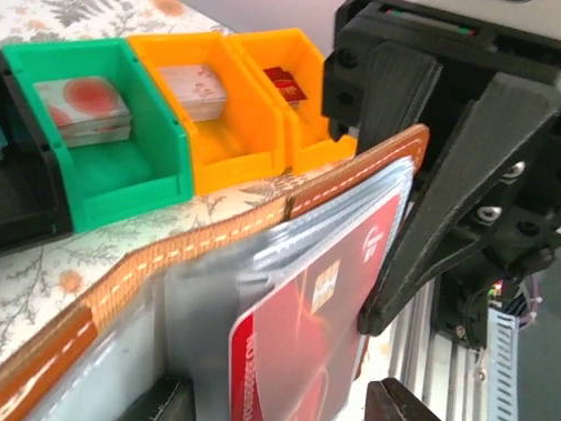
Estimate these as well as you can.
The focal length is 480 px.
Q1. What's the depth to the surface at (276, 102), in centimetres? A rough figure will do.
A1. roughly 54 centimetres

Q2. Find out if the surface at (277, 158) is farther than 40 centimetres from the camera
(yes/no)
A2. yes

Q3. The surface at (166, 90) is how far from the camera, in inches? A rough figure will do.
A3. roughly 19 inches

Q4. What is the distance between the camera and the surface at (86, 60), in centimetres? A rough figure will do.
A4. roughly 49 centimetres

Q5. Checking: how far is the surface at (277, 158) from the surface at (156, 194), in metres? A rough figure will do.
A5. roughly 0.15 metres

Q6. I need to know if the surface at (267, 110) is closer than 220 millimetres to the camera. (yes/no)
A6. no

